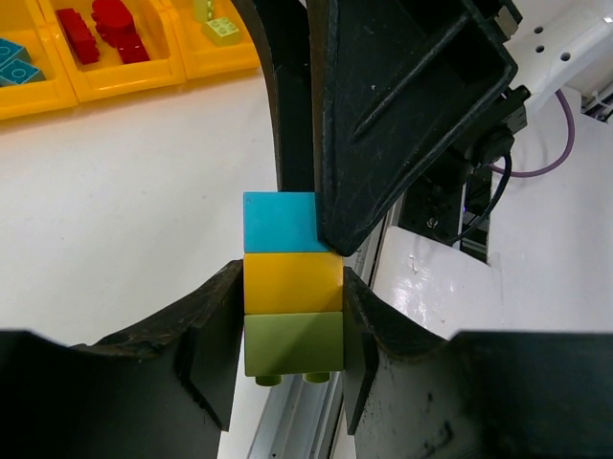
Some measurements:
Prompt: Report the depth value at the green lego located at [222, 32]. No need to be exact. Spell it out.
Response: twenty inches

Prompt: Give the 3D distance separating the yellow brick located at [283, 282] and the green lego located at [222, 32]. No need to be exact. Spell it out.
Response: nineteen inches

